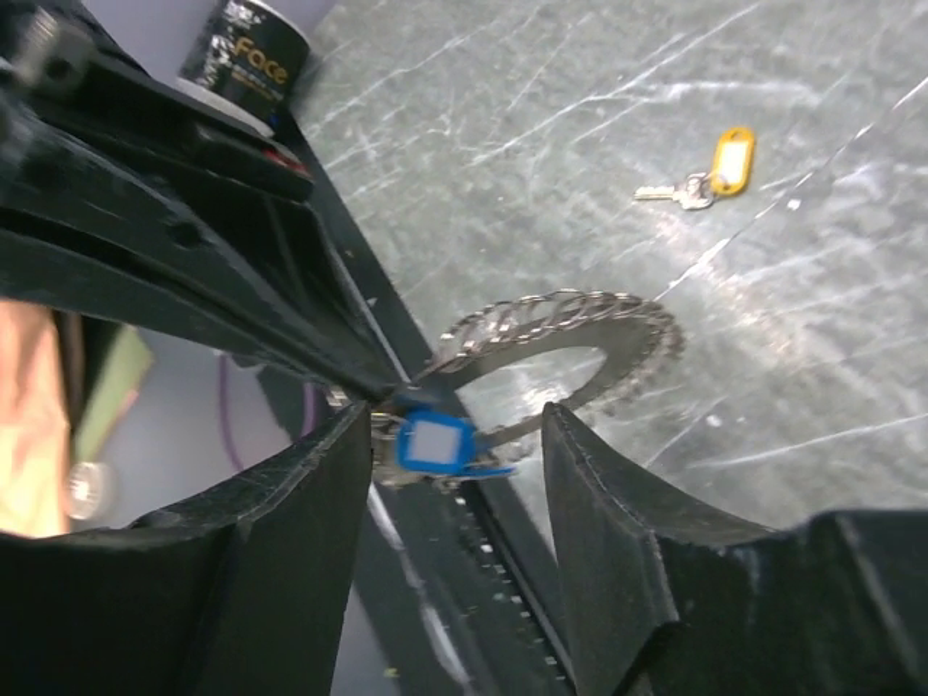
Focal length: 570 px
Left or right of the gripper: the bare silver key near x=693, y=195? Right
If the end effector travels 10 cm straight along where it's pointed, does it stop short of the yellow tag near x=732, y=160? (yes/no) Yes
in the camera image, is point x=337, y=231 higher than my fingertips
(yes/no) Yes
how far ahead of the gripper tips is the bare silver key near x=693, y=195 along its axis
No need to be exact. 24 cm
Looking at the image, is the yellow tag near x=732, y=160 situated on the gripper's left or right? Right
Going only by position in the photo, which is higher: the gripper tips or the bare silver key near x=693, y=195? The bare silver key near x=693, y=195
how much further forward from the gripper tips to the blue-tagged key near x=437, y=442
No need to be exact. 2 cm
